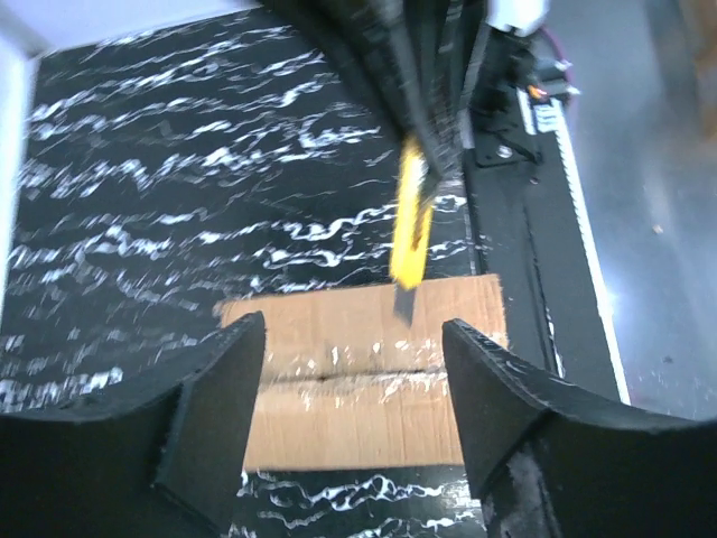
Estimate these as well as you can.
<question>So how far away from us is the surface at [394, 159] in this picture?</question>
<answer>Approximately 23.6 in.</answer>
<question>Depth-wise, the surface at [690, 98] or the surface at [118, 433]: which comes first?</question>
<answer>The surface at [118, 433], by the look of it.</answer>
<question>which of the surface at [531, 225] and the surface at [290, 305] does the camera see from farther away</question>
<answer>I think the surface at [531, 225].</answer>
<question>Of the surface at [410, 371] and the surface at [651, 129], which one is farther from the camera?</question>
<answer>The surface at [651, 129], by depth.</answer>
